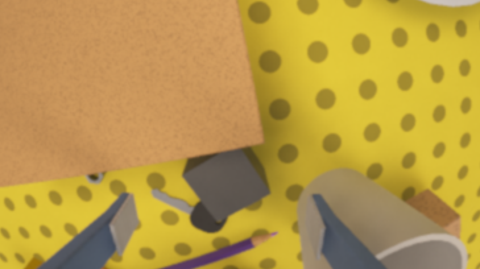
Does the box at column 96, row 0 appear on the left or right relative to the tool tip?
left
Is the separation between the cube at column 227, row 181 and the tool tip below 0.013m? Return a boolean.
false
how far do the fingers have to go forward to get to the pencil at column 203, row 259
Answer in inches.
2.1in
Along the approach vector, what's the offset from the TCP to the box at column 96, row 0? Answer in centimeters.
1.6cm
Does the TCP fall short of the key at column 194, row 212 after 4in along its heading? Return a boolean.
false
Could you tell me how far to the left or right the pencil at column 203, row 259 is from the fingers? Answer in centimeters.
left by 1.8cm
